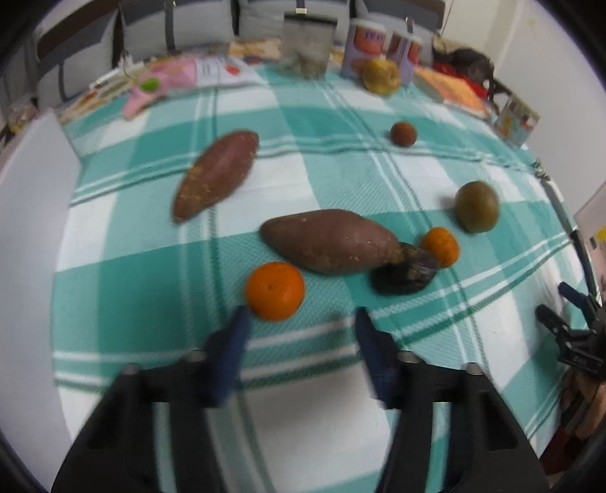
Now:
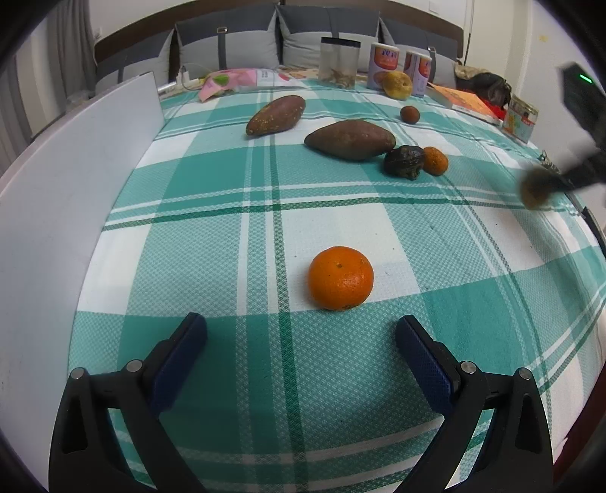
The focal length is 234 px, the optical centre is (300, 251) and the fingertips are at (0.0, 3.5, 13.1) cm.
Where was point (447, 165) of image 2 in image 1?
[458, 254]
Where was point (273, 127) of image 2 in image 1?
[211, 200]
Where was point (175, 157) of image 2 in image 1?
[92, 257]
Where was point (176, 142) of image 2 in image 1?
[94, 216]
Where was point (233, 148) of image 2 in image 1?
[160, 248]
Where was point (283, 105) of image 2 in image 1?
[222, 161]
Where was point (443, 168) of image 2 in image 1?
[453, 260]
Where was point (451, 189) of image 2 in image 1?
[455, 290]
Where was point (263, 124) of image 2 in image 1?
[195, 203]
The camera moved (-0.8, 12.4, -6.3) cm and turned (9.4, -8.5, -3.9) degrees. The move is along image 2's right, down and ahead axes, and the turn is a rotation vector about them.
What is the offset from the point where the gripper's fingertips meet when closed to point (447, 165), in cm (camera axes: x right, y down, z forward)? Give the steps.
Match in image 1: (458, 254)
Lens distortion: too large to triangulate
Depth by eye ≈ 19.1 cm
Right of the camera ≈ 14.8 cm
Down from the camera ≈ -8.7 cm
From the fingertips = (right, down, depth) - fingertips = (14.8, -8.7, 19.1) - (0.0, 3.5, 13.1) = (14.8, -12.2, 6.0) cm
Is that point where the fingertips would close? no
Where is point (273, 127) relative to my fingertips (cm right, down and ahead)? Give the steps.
Match in image 1: (211, 200)
Lens distortion: too large to triangulate
Depth by eye ≈ 23.2 cm
Right of the camera ≈ -2.9 cm
Down from the camera ≈ -13.6 cm
From the fingertips = (right, down, depth) - fingertips = (-2.9, -13.6, 23.2) - (0.0, 3.5, 13.1) = (-2.9, -17.1, 10.1) cm
Is that point where the fingertips would close? no
